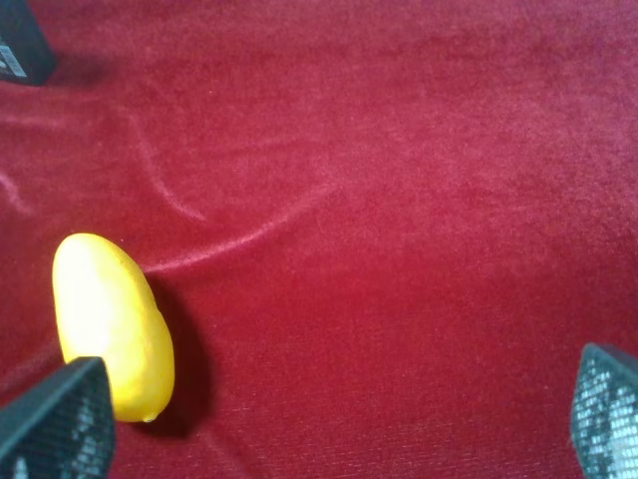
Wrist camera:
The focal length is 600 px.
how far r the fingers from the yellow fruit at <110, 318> 24.7 centimeters
